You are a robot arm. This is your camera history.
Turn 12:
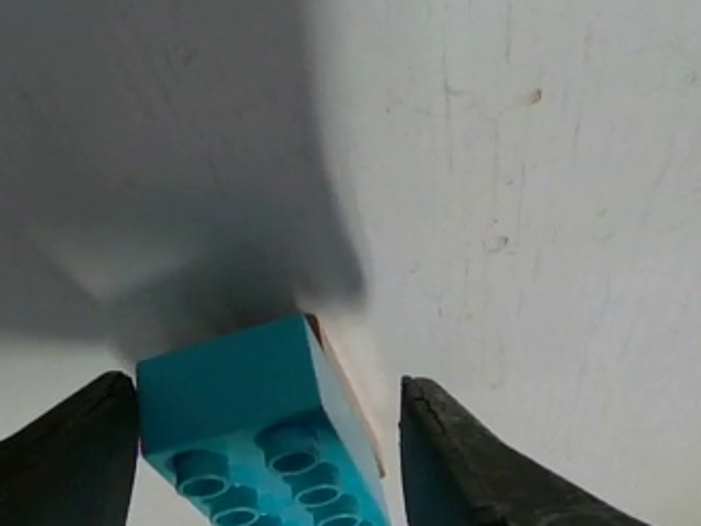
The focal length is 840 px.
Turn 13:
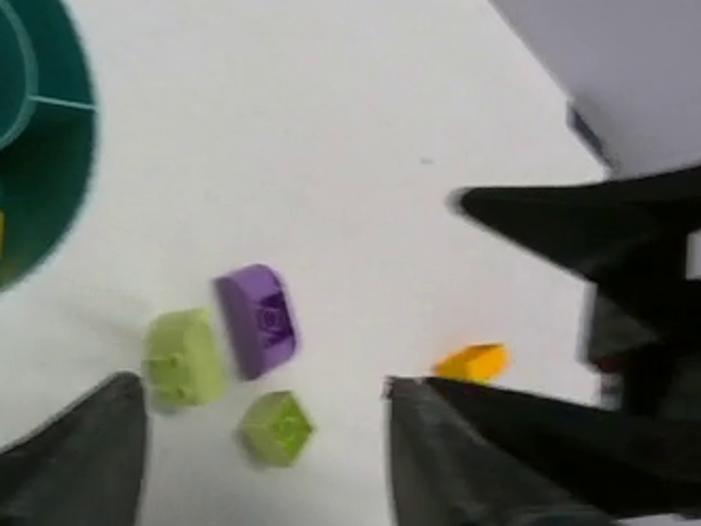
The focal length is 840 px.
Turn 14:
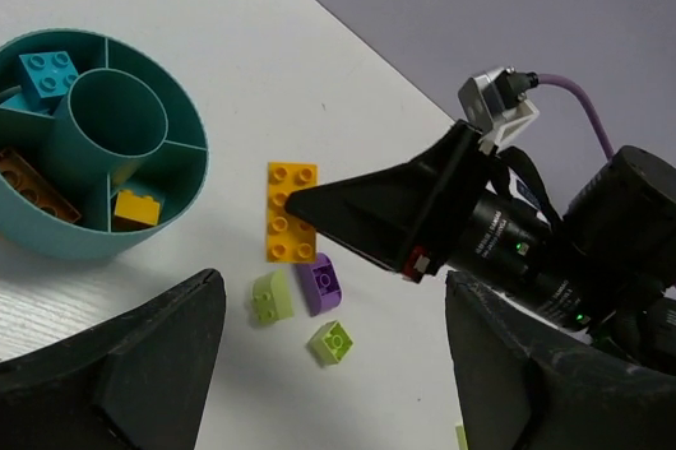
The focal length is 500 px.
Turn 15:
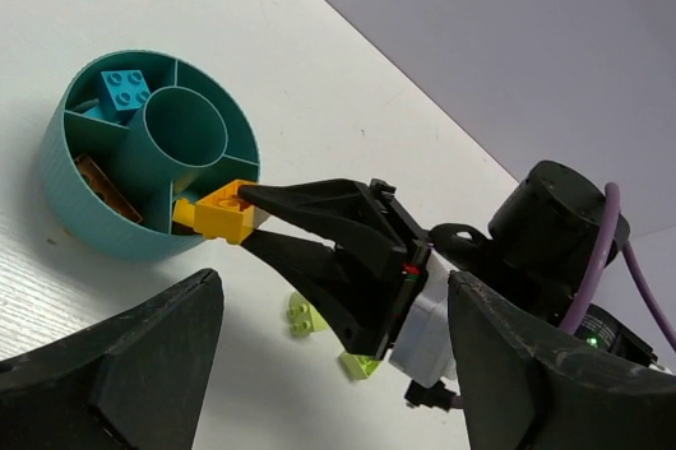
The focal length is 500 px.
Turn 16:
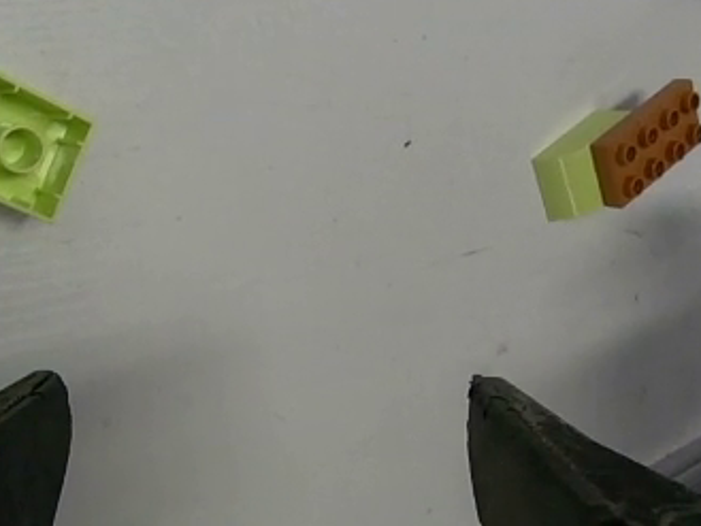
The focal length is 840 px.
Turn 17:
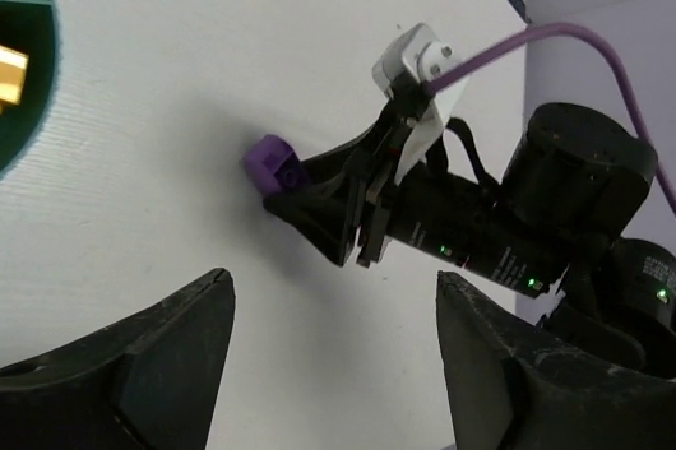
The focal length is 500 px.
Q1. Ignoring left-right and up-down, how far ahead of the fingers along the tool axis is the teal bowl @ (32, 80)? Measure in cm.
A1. 8.1cm

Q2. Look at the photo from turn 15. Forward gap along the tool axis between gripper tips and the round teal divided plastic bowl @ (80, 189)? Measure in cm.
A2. 13.5cm

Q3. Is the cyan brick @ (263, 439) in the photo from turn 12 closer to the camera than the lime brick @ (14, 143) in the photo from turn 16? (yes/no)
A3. Yes

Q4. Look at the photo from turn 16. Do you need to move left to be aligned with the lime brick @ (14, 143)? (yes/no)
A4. Yes

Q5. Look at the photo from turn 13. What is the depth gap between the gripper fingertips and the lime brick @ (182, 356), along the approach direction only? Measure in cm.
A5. 16.4cm

